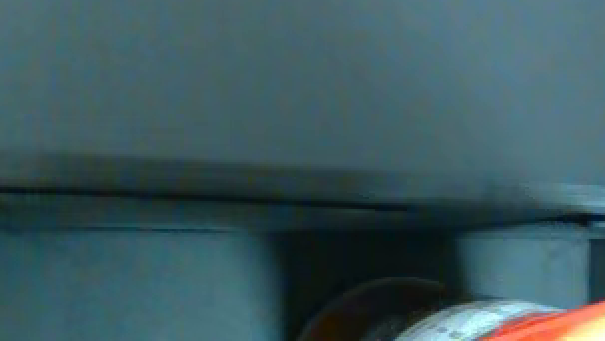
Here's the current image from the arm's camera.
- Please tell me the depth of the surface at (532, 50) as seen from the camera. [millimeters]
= 147
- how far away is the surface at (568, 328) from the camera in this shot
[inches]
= 3.8
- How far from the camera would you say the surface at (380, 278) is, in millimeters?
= 197
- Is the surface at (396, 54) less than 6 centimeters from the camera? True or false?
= False
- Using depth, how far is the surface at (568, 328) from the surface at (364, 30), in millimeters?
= 68
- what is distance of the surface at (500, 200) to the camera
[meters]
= 0.124
